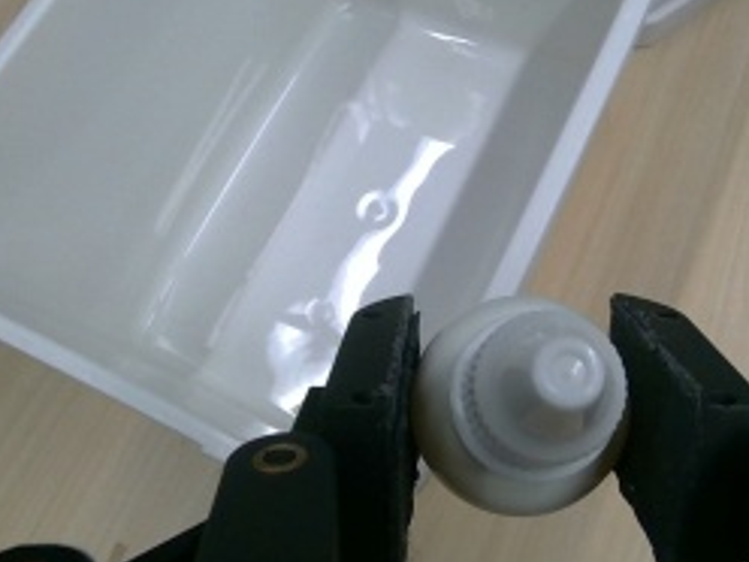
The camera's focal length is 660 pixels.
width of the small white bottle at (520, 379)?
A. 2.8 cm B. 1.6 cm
A

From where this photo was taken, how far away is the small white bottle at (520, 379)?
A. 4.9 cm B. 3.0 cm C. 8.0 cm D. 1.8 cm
C

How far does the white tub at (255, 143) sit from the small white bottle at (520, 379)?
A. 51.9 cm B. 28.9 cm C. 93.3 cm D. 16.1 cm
B

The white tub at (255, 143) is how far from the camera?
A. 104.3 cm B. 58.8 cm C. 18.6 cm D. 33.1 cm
D

